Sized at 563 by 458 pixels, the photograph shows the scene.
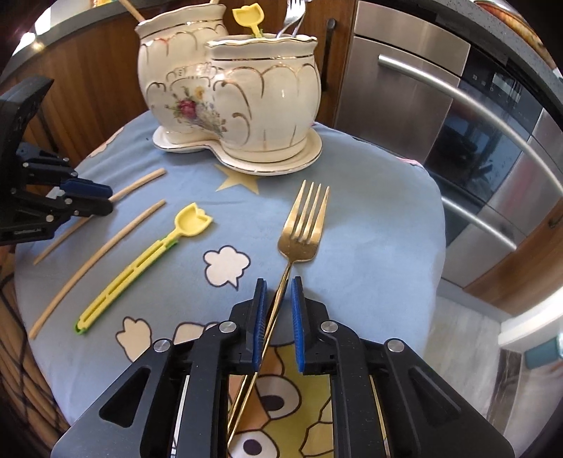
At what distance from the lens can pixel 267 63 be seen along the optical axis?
10.1 centimetres

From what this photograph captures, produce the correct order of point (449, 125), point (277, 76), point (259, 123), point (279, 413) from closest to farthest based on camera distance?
point (279, 413) < point (277, 76) < point (259, 123) < point (449, 125)

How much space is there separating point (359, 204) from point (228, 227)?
107 mm

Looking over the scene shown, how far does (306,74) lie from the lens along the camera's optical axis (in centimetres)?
11.5

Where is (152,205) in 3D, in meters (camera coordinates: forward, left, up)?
(0.160, 0.110, 0.023)

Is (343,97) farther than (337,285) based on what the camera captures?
Yes

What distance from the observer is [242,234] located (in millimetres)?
152

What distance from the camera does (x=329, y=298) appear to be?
12.7cm

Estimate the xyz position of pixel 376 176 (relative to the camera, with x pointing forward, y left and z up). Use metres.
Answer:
(0.193, -0.092, 0.055)

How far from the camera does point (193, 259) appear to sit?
138 mm

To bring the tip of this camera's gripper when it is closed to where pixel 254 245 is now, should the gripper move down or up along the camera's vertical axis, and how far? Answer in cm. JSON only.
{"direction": "up", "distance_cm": 2.8}

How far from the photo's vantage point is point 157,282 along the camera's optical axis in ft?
0.411

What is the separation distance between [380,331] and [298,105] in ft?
0.508

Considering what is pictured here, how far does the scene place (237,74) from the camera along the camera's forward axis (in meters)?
0.105

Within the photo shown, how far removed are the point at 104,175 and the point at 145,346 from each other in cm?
20.1

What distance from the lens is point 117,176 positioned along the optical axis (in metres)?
0.182

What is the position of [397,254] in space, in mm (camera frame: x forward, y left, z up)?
(146, -87, -17)

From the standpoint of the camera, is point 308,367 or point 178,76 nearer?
point 308,367

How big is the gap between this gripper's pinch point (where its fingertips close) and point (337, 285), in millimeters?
34

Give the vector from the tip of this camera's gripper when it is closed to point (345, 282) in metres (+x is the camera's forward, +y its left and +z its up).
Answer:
(0.005, -0.040, 0.005)

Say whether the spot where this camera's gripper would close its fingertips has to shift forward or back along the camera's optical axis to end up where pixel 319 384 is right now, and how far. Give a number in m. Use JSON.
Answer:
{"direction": "back", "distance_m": 0.033}

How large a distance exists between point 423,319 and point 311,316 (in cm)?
9.4

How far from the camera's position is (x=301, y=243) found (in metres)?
0.145

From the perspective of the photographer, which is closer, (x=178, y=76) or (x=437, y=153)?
(x=178, y=76)

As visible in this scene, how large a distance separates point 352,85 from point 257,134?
12.23 inches

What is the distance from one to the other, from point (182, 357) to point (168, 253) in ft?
0.310

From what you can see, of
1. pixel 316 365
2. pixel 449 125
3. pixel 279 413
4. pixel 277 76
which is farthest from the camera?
pixel 449 125
